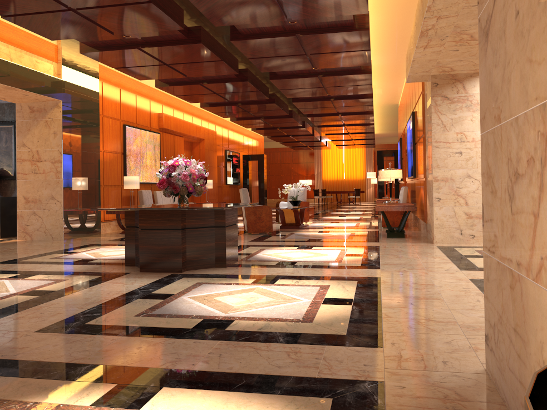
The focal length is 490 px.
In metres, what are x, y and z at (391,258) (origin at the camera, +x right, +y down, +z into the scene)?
(1.54, 0.70, 6.47)

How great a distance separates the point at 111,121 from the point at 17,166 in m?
2.41

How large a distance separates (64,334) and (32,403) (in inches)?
43.0

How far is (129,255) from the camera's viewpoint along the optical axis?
620 centimetres

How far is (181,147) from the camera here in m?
15.6

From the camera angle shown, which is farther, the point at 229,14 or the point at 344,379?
the point at 229,14

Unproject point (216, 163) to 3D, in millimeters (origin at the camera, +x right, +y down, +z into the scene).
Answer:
(-2155, -1573, 18512)

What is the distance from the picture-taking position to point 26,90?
28.4 ft

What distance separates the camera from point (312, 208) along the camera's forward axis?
75.9 feet

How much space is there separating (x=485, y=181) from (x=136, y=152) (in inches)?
441

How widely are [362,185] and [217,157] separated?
50.7 feet

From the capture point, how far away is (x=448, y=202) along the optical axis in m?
7.90

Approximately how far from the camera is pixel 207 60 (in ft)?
28.9

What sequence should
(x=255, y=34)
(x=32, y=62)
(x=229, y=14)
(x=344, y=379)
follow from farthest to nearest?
1. (x=32, y=62)
2. (x=255, y=34)
3. (x=229, y=14)
4. (x=344, y=379)

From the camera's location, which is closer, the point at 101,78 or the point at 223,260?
the point at 223,260

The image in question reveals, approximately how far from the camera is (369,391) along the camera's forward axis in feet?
7.51

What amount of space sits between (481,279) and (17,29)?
836 cm

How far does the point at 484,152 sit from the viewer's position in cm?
242

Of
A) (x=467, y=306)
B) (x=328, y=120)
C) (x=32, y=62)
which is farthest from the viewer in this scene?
(x=328, y=120)

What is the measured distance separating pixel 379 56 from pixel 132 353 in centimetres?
1079

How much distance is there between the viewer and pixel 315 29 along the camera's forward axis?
7.41 m

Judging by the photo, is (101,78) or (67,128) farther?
(101,78)

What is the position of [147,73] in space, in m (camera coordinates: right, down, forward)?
(-2.51, -2.62, 9.71)
